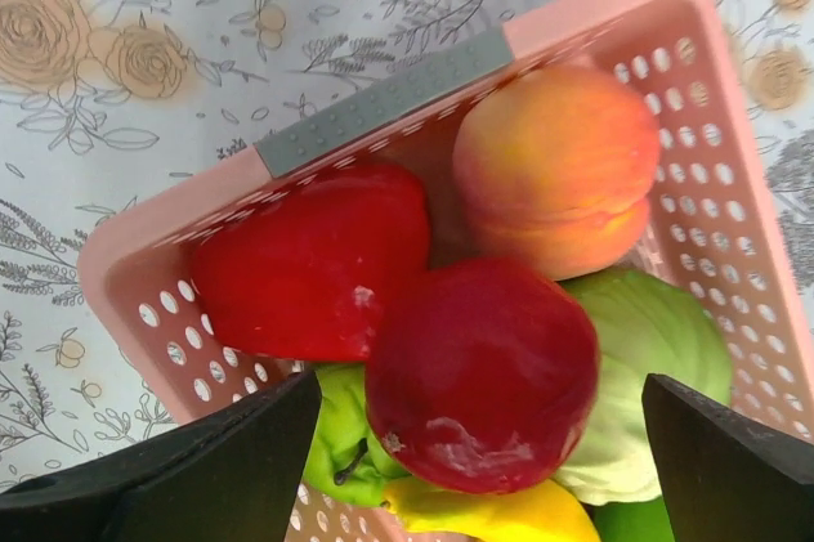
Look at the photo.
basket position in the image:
x=737, y=258
